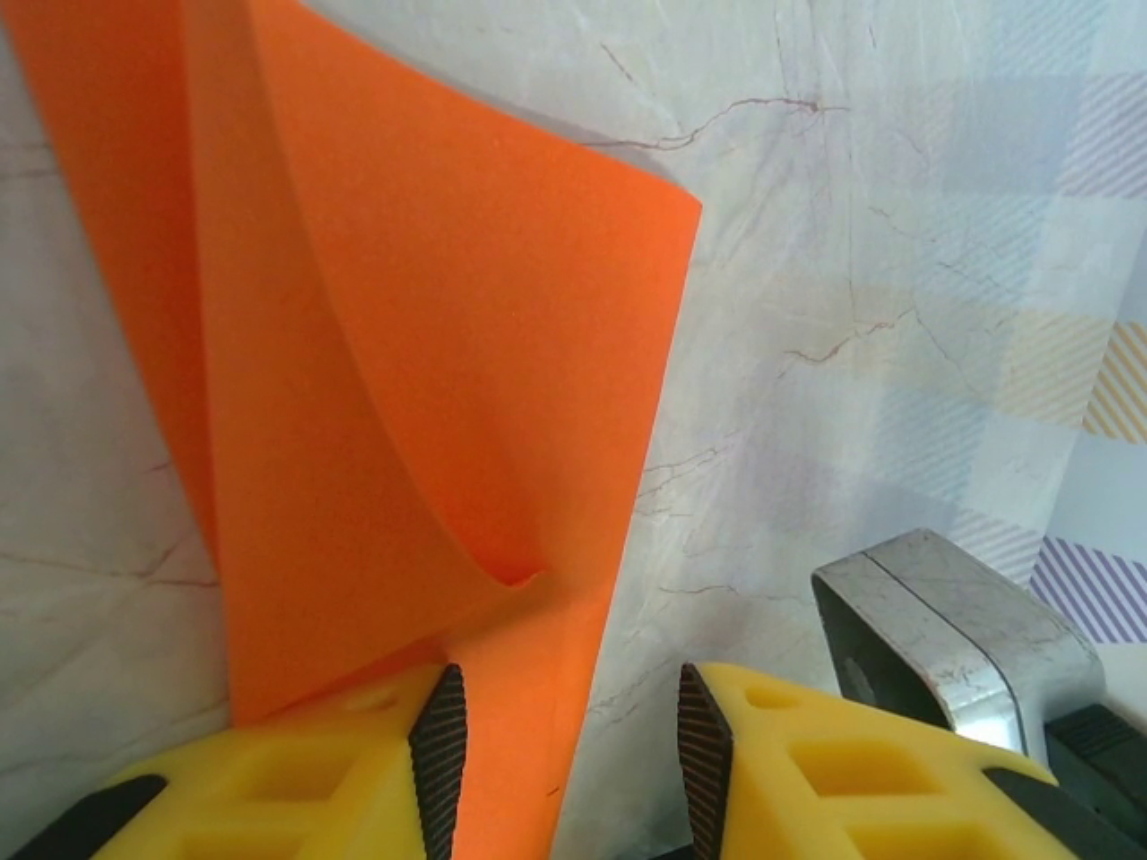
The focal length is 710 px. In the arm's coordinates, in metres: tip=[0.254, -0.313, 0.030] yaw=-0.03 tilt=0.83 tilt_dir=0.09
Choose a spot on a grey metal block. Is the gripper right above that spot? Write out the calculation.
Grey metal block: pixel (948, 627)
Where the gripper would land: (512, 662)
Offset right in the picture ≈ 0.053 m
Offset up in the picture ≈ -0.001 m
Picture right, in the arm's axes = (cos(yaw), sin(yaw)) = (cos(-0.03), sin(-0.03)) = (1.000, -0.030)
Picture up, in the arm's axes = (-sin(yaw), cos(yaw)) = (0.030, 1.000)
Move = offset right · picture right + offset up · picture up = 0.053 · (1.000, -0.030) + (-0.001) · (0.030, 1.000) = (0.053, -0.003) m
Target = tip + move = (0.254, -0.313) + (0.053, -0.003) = (0.307, -0.316) m
Length of the move = √(0.053² + (-0.003)²) = 0.053 m
Lined up (within 0.02 m)? 0.053 ≥ 0.02, so no
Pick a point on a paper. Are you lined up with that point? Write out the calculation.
Paper: pixel (411, 361)
Where the gripper would land: (512, 662)
Offset right in the picture ≈ -0.012 m
Offset up in the picture ≈ 0.047 m
Picture right, in the arm's axes = (cos(yaw), sin(yaw)) = (cos(-0.03), sin(-0.03)) = (1.000, -0.030)
Picture up, in the arm's axes = (-sin(yaw), cos(yaw)) = (0.030, 1.000)
Move = offset right · picture right + offset up · picture up = -0.012 · (1.000, -0.030) + 0.047 · (0.030, 1.000) = (-0.011, 0.047) m
Target = tip + move = (0.254, -0.313) + (-0.011, 0.047) = (0.243, -0.266) m
Length of the move = √((-0.011)² + 0.047²) = 0.048 m
Lined up (within 0.02 m)? 0.048 ≥ 0.02, so no
